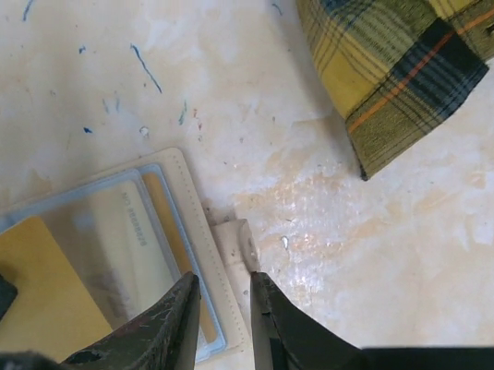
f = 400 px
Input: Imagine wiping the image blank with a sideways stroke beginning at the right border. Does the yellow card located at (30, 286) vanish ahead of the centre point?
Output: No
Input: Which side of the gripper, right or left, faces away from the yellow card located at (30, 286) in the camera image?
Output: Right
